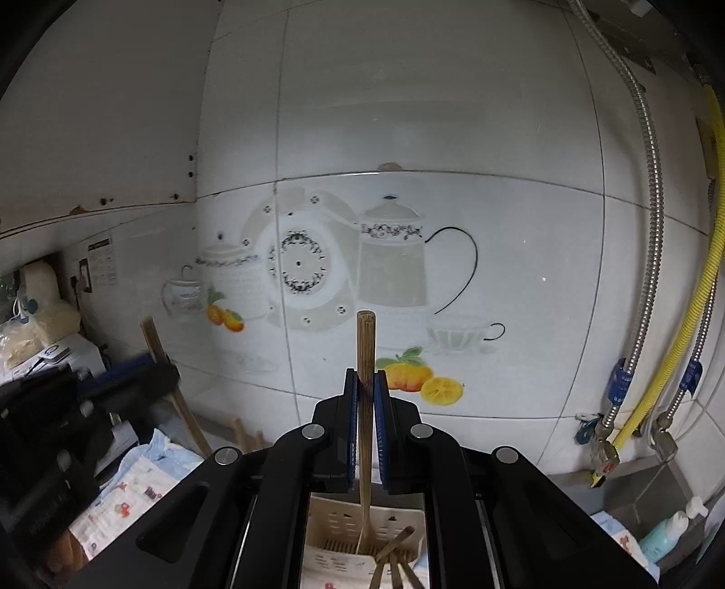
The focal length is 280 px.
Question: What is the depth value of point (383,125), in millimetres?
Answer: Along the camera's viewing axis, point (383,125) is 214 mm out.

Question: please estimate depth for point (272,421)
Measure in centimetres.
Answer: Relative to the camera, point (272,421) sits at a depth of 36.5 cm.

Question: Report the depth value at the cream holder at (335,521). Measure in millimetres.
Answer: Relative to the camera, the cream holder at (335,521) sits at a depth of 272 mm.

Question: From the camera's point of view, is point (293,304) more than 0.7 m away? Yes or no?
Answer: no

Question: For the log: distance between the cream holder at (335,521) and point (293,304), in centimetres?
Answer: The distance separating the cream holder at (335,521) and point (293,304) is roughly 27.4 cm.

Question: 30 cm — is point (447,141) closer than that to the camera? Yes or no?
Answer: yes

